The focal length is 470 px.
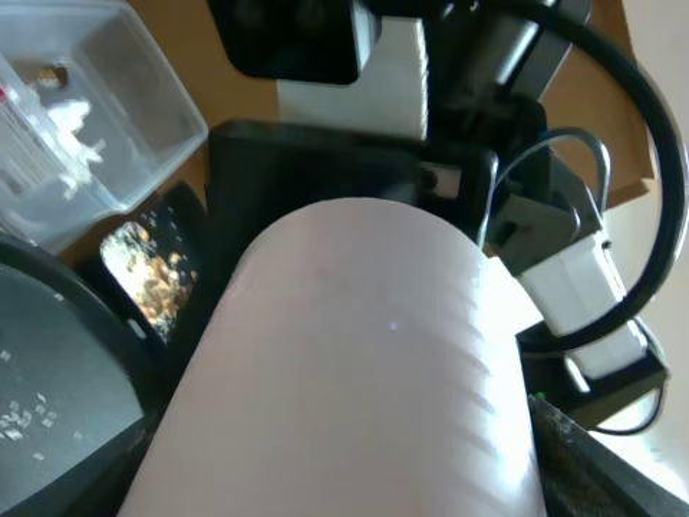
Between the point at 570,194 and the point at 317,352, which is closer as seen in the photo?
the point at 317,352

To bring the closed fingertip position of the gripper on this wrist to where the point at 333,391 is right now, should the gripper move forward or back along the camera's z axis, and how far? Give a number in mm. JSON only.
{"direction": "back", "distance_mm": 35}

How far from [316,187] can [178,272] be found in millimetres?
539

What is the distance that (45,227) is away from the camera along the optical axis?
0.426 m

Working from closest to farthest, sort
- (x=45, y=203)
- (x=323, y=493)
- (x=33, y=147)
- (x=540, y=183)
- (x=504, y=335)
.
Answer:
(x=323, y=493) → (x=504, y=335) → (x=540, y=183) → (x=33, y=147) → (x=45, y=203)

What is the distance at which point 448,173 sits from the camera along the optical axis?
0.146 metres

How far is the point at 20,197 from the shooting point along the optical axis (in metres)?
0.393

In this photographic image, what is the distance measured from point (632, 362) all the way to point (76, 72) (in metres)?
0.702

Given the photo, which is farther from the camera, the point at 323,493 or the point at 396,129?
the point at 396,129

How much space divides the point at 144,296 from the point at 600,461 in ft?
1.761

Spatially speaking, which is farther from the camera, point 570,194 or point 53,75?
point 53,75

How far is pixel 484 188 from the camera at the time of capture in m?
0.145

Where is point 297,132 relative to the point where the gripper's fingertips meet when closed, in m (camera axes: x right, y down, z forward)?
(-0.015, -0.074, 0.053)

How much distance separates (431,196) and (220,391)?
4.10 inches

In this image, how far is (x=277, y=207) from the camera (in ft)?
0.432

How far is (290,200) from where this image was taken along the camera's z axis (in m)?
0.133

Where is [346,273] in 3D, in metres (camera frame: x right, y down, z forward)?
(0.000, 0.003, 0.079)

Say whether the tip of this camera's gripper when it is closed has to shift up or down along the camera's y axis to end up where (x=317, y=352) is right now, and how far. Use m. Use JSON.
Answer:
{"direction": "up", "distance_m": 0.021}

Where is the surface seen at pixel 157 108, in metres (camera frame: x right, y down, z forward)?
(-0.261, -0.209, 0.651)

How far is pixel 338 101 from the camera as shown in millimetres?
145

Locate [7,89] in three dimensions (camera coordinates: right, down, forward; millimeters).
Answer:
(-247, -124, 343)

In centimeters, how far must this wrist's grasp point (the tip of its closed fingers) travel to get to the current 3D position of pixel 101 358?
41.8

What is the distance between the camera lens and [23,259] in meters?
0.393

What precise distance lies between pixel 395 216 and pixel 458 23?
12.7cm

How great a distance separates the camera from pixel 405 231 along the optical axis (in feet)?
0.293

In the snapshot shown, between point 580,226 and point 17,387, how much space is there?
40.5 cm

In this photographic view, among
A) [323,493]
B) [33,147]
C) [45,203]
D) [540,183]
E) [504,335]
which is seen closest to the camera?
[323,493]
